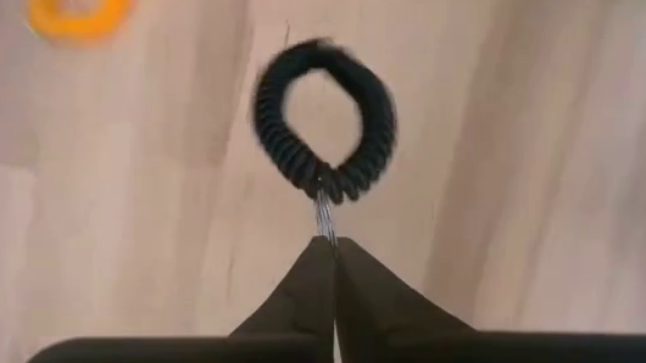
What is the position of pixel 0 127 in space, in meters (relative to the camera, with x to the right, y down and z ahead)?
(-0.158, -0.027, 0.180)

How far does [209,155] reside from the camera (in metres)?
0.186

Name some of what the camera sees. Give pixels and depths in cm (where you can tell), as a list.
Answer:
- black spring keychain [326, 119]: 18.8 cm
- thin metal ring [323, 214]

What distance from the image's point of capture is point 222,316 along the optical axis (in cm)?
19.4

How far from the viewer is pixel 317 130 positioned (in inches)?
7.39

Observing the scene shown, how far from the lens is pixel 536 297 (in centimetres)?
20.2

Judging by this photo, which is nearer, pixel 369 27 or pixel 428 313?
pixel 428 313

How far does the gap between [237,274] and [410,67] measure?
5.11 inches

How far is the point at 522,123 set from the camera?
0.193 metres

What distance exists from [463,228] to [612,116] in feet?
0.284

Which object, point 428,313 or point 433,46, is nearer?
point 428,313

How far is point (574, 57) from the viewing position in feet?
0.630

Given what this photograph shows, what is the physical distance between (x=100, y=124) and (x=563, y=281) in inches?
9.42

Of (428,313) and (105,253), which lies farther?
(105,253)

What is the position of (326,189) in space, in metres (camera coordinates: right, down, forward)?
(0.001, 0.003, 0.126)

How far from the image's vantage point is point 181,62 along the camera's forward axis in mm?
182

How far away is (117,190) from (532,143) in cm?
20.1

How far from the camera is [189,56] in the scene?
0.182m
